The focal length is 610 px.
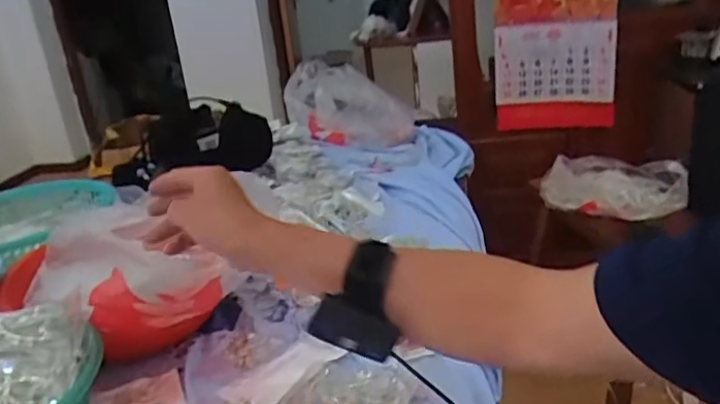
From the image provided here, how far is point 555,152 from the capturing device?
1931 mm

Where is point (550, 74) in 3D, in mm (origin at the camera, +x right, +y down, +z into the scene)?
(611, -409, 1951)

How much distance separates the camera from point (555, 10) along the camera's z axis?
1.910 m

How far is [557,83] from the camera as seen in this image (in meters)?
1.961

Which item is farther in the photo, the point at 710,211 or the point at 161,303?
the point at 710,211

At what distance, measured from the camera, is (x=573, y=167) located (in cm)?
160.7

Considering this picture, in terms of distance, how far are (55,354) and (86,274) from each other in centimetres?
11.1

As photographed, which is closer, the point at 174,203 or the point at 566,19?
the point at 174,203

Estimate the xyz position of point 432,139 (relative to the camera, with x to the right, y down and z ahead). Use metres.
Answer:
(0.168, -0.144, 1.402)

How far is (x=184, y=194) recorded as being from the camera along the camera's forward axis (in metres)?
0.568

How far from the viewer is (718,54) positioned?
5.425 feet

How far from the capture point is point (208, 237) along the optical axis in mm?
480

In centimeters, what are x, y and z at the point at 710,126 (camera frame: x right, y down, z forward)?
(89.7, -19.4, 155.6)

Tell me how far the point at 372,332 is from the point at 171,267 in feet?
0.695

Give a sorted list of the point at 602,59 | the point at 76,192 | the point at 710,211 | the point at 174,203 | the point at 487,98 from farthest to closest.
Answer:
the point at 487,98 → the point at 602,59 → the point at 710,211 → the point at 76,192 → the point at 174,203

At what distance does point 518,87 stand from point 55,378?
1.754 meters

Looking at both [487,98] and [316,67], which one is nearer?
[316,67]

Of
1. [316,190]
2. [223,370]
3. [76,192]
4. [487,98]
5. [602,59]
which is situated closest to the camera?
[223,370]

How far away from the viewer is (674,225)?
1.520 meters

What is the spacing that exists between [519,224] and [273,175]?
2.861 ft

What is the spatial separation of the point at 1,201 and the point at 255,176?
0.432 metres

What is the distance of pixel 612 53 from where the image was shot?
1.840 m

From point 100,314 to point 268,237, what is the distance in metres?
0.238
